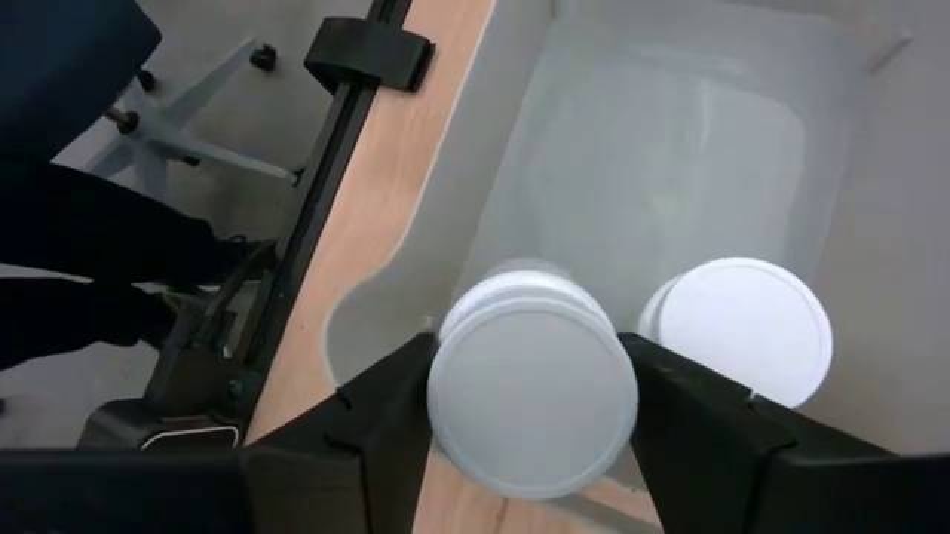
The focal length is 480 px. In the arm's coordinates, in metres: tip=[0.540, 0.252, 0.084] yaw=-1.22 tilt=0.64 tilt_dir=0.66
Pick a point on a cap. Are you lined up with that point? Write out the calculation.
Cap: pixel (512, 303)
Where the gripper would land if lowered straight down: (522, 350)
Error right in the image ≈ 0.002 m
Error up in the image ≈ 0.006 m
Image right, in the arm's axes = (cos(yaw), sin(yaw)) = (cos(-1.22), sin(-1.22)) = (0.344, -0.939)
Image up, in the arm's axes = (-sin(yaw), cos(yaw)) = (0.939, 0.344)
Move = error right · image right + error up · image up = 0.002 · (0.344, -0.939) + 0.006 · (0.939, 0.344) = (0.006, 0.000) m
Goal = tip + move = (0.540, 0.252) + (0.006, 0.000) = (0.546, 0.252) m
Distance to move = √(0.006² + 0.000²) = 0.006 m
Lined up (within 0.02 m)? 0.006 < 0.02, so yes
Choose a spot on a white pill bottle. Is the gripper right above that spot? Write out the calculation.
White pill bottle: pixel (533, 389)
Where the gripper would land if lowered straight down: (522, 350)
Error right in the image ≈ 0.005 m
Error up in the image ≈ -0.008 m
Image right, in the arm's axes = (cos(yaw), sin(yaw)) = (cos(-1.22), sin(-1.22)) = (0.344, -0.939)
Image up, in the arm's axes = (-sin(yaw), cos(yaw)) = (0.939, 0.344)
Move = error right · image right + error up · image up = 0.005 · (0.344, -0.939) + (-0.008) · (0.939, 0.344) = (-0.006, -0.007) m
Goal = tip + move = (0.540, 0.252) + (-0.006, -0.007) = (0.534, 0.245) m
Distance to move = √((-0.006)² + (-0.007)²) = 0.009 m
Lined up (within 0.02 m)? 0.009 < 0.02, so yes
